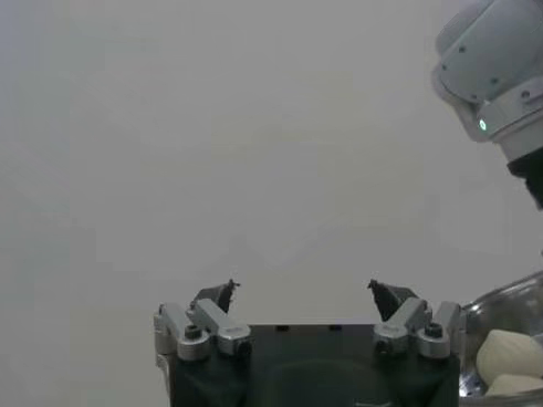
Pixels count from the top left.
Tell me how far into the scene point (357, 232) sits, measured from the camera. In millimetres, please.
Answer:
676 mm.
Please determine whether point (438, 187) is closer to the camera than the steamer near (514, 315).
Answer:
No.
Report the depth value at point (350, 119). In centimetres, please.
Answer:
72 cm.
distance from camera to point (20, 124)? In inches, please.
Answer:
27 in.
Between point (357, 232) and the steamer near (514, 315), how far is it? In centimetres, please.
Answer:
28 cm.
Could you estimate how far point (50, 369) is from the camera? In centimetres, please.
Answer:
61 cm.
